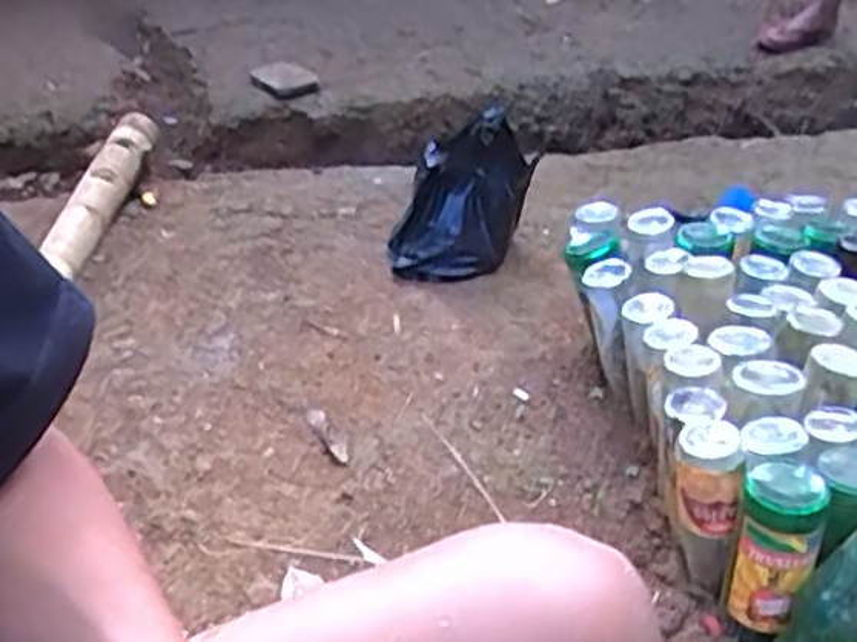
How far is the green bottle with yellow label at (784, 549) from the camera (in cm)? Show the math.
Edge pixels: (790, 463), (764, 638)
Real size ≈ 15.5 cm
Size in the image = √((790 - 764)² + (638 - 463)²) = 177 px
Focal length ≈ 920 px
Distance = focal length × real size / size in the image = 920 × 15.5 / 177 = 80.6 cm
